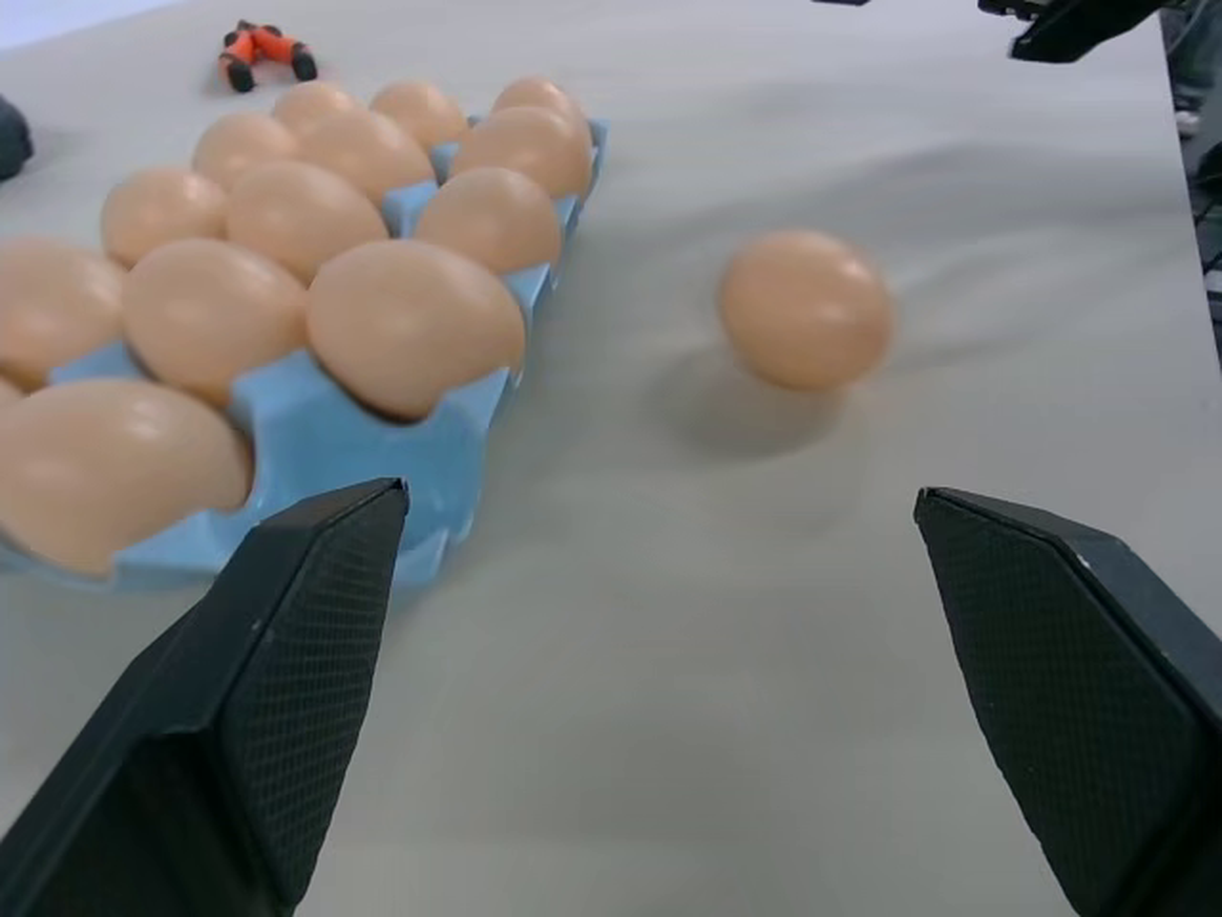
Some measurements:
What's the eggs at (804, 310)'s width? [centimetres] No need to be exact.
About 4 cm.
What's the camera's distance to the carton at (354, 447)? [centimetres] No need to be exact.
About 15 cm.
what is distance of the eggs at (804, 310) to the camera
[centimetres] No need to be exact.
About 17 cm.
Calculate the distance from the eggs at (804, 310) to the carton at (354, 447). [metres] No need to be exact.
About 0.10 m.
